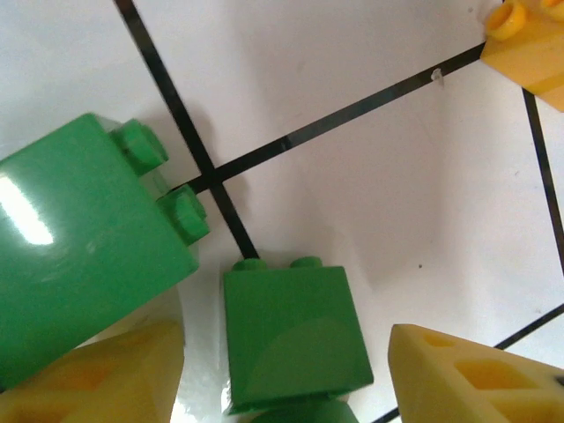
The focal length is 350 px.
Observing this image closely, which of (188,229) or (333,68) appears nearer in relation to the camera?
(188,229)

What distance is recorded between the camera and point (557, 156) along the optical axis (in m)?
0.115

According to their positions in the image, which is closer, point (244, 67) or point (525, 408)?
point (525, 408)

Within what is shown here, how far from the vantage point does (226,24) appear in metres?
0.084

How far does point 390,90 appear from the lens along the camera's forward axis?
0.097 meters

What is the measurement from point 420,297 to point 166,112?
0.094m

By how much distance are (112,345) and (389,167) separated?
8.5 centimetres

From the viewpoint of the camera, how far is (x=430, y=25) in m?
0.096

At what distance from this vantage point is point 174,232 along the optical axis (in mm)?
64

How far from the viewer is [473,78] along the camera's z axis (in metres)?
0.103

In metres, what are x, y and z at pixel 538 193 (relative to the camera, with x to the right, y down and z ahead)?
(0.087, -0.007, 0.116)

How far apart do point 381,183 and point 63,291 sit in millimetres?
82

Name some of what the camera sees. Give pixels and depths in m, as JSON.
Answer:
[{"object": "small green lego", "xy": [295, 336], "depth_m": 0.079}]

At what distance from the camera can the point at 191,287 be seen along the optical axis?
0.095 meters

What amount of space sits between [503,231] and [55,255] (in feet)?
0.417

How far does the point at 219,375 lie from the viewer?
0.333 feet

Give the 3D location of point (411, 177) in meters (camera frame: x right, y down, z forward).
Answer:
(0.039, -0.011, 0.104)
